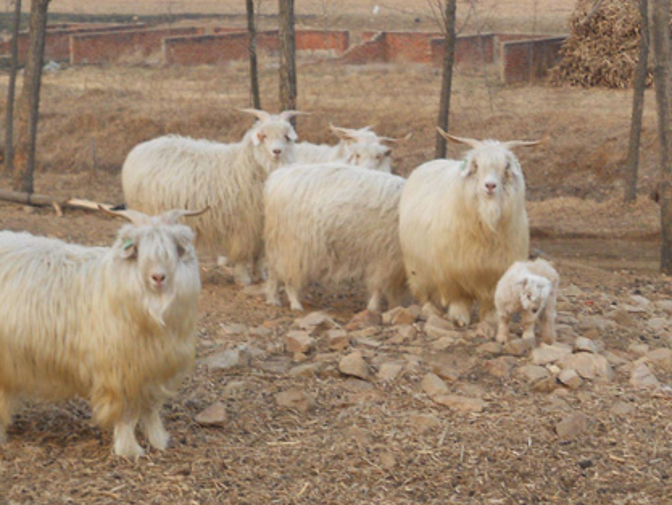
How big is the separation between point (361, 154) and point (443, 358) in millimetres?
4613

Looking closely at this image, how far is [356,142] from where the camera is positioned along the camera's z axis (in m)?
12.5

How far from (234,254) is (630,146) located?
28.0ft

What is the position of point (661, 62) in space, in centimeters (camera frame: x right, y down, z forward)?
(348, -203, 1227)

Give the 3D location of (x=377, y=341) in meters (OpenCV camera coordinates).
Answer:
(0.31, 0.65, 8.50)

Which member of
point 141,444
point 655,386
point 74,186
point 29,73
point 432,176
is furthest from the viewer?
point 74,186

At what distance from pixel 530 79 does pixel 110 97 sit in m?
10.9

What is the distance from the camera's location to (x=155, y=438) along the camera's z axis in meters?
6.34

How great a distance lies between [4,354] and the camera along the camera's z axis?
6.26 metres

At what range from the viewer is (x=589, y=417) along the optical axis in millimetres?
6955

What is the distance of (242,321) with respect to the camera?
9.37 m

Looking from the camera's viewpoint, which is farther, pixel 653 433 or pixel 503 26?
pixel 503 26

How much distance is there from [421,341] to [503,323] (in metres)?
0.63

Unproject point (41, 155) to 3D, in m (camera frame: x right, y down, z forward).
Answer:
(-6.48, -2.13, 25.66)

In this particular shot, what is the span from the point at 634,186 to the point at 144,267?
13.0 meters

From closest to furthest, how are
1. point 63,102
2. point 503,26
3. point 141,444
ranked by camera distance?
point 141,444, point 63,102, point 503,26

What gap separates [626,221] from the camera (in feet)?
55.5

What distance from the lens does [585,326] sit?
9.11 meters

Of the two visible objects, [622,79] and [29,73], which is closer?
[29,73]

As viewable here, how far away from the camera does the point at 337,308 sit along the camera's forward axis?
10528 mm

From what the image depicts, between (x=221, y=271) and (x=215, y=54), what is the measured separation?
1001 inches

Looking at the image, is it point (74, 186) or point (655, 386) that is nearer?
point (655, 386)

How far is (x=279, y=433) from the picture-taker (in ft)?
21.9
